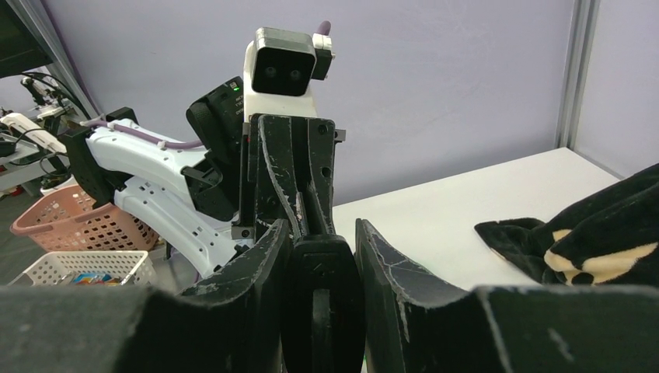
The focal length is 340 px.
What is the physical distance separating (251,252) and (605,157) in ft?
2.94

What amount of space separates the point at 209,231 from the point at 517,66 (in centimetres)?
71.2

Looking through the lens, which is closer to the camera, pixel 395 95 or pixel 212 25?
pixel 212 25

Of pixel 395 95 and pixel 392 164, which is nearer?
pixel 395 95

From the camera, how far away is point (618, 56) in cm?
63.7

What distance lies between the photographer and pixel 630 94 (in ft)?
2.08

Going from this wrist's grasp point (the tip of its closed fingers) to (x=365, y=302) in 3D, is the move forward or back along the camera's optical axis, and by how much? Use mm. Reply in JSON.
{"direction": "back", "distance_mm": 32}

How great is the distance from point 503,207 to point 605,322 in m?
0.73

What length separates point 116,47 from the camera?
0.63 m

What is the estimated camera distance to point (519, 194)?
704 millimetres

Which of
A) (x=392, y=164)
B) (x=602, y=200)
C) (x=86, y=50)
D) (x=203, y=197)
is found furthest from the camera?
(x=392, y=164)

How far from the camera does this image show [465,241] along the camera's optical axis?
633mm

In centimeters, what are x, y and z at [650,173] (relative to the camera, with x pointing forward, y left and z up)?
(43.4, -42.0, 1.8)

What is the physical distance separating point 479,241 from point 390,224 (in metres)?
0.18

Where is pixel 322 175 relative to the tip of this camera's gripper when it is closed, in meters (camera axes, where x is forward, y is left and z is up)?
(0.079, 0.002, 0.025)

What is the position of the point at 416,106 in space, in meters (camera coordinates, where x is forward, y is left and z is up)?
(0.754, -0.199, 0.182)

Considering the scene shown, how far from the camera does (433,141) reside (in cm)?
80.5

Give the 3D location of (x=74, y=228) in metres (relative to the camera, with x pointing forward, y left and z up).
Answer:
(0.758, 0.575, -0.094)

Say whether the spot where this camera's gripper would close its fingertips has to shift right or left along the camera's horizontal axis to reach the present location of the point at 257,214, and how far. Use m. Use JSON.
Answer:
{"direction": "left", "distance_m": 0.045}

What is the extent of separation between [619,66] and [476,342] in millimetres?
848

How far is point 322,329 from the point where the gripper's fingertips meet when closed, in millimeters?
54

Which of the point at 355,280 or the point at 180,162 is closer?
the point at 355,280

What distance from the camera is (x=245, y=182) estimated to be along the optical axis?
24.1cm

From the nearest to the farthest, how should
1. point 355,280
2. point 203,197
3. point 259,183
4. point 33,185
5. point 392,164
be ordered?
point 355,280, point 259,183, point 203,197, point 392,164, point 33,185

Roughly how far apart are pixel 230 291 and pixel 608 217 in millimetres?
493

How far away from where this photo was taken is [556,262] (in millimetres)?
447

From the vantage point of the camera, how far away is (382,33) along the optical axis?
0.67 metres
